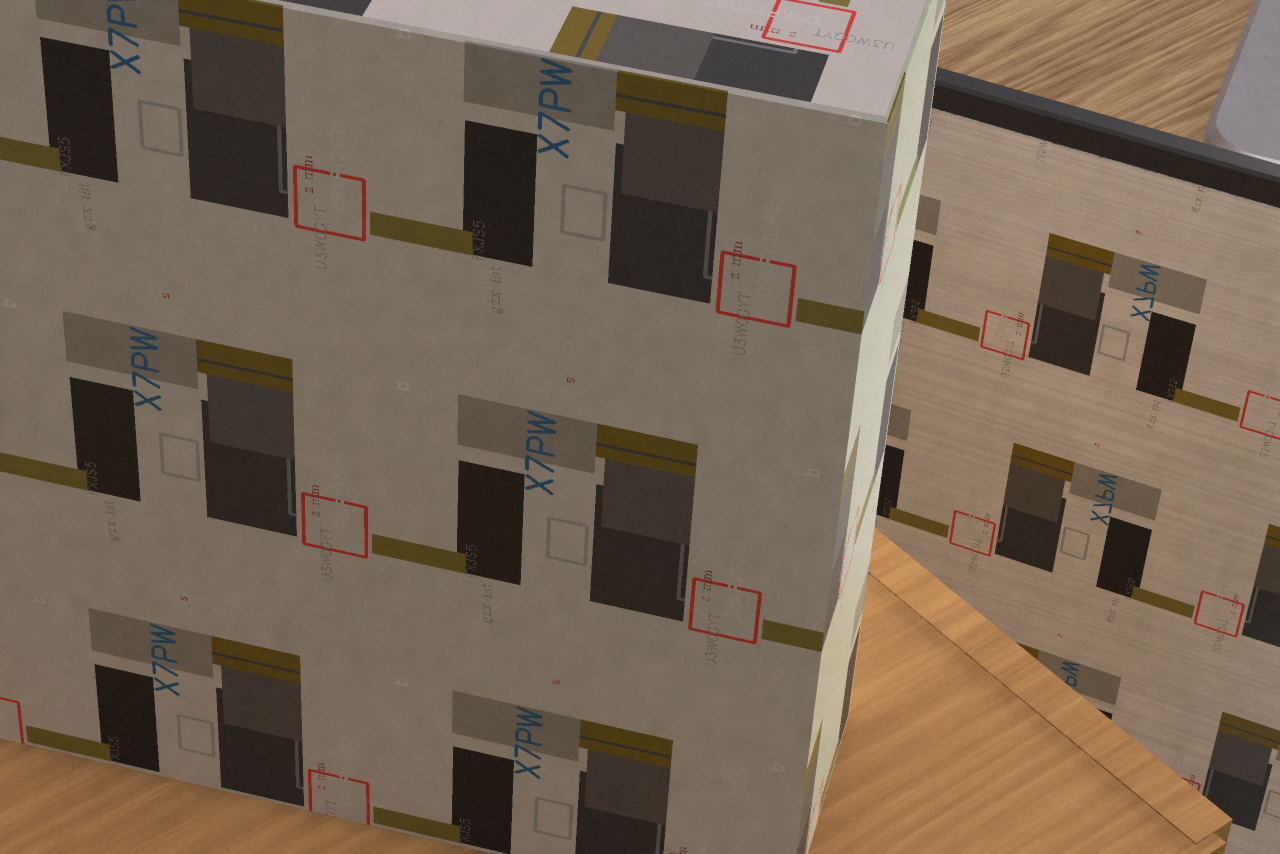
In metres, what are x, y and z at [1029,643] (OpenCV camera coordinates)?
(0.123, 0.068, 0.997)

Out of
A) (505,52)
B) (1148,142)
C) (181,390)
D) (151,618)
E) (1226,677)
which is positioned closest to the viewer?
(505,52)

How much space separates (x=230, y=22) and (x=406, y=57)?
0.032 metres

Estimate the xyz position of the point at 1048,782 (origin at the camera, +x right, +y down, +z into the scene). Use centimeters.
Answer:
(8.9, 7.8, 68.8)

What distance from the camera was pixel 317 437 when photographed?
23.60 inches

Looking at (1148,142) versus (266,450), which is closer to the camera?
(266,450)

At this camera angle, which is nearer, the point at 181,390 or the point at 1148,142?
the point at 181,390

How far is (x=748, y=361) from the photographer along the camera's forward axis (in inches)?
22.06

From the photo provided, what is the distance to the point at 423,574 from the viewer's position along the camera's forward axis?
2.019ft

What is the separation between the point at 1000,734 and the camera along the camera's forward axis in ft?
2.290

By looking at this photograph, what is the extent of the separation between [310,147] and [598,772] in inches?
6.05

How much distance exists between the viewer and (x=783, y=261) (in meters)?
0.544

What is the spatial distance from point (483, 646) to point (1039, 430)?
356 millimetres

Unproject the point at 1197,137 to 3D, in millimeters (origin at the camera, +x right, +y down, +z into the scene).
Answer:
(542, -281, 3064)

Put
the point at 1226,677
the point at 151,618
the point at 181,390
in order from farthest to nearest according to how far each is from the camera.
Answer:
the point at 1226,677 → the point at 151,618 → the point at 181,390

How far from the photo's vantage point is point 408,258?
56.6cm

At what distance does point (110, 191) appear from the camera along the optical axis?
57.4 cm

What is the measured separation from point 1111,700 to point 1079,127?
212mm

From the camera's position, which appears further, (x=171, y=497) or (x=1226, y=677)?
(x=1226, y=677)

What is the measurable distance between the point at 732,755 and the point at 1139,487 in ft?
1.132

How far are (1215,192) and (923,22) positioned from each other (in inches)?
13.44

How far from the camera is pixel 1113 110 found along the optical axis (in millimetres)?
3091

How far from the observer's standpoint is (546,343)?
1.870 ft
